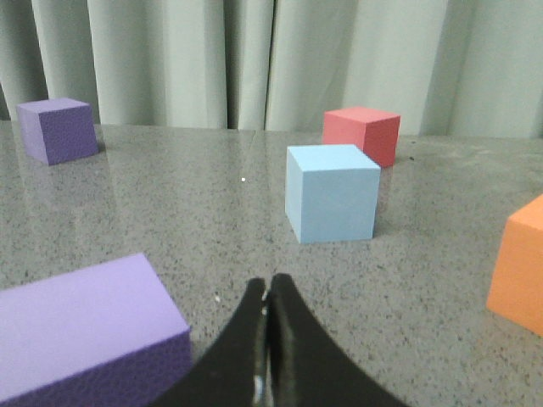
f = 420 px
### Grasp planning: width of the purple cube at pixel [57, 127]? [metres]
0.08 m.

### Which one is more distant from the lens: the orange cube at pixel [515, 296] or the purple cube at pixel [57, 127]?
The purple cube.

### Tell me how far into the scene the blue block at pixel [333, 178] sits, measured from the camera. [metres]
0.31 m.

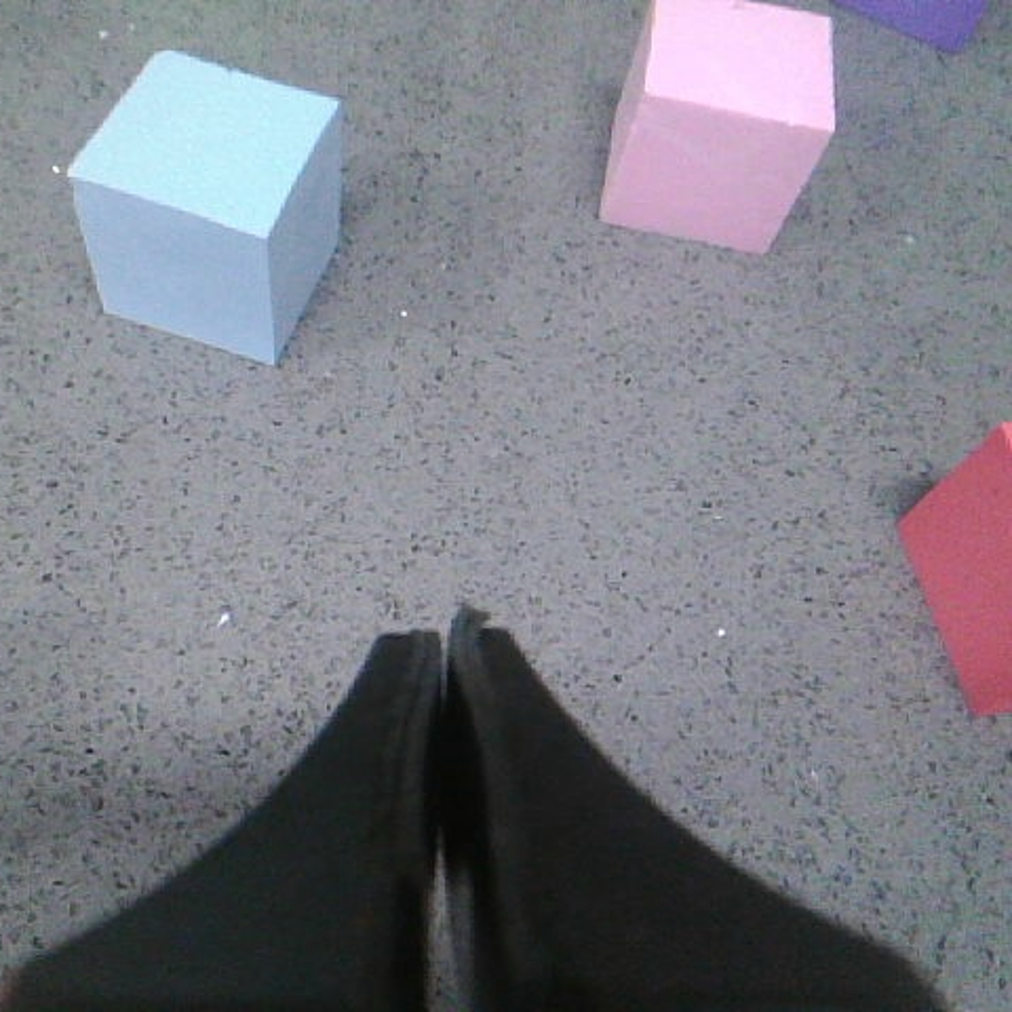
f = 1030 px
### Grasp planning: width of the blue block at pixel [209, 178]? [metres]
0.09 m.

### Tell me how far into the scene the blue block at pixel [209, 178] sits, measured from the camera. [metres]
0.29 m.

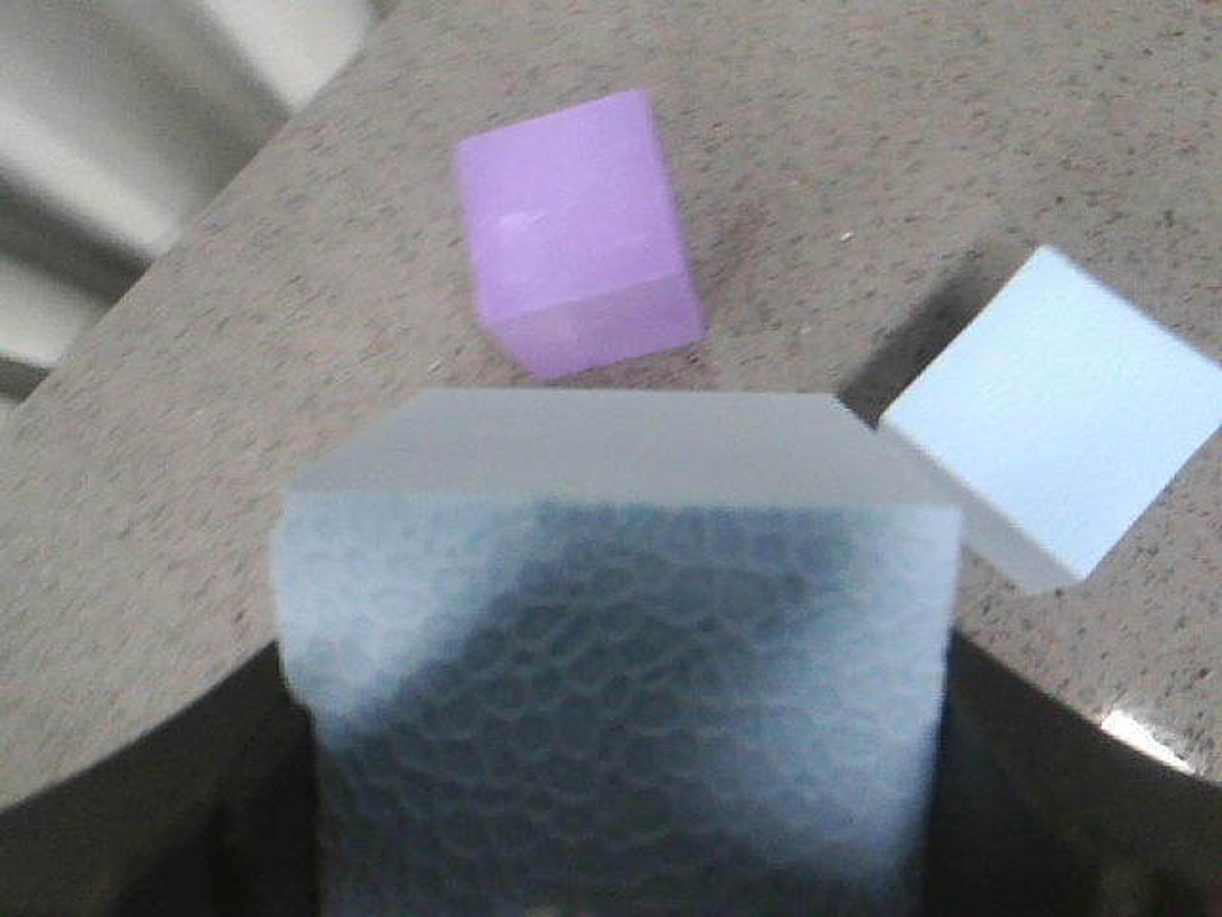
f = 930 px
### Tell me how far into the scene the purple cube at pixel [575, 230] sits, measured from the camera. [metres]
0.27 m.

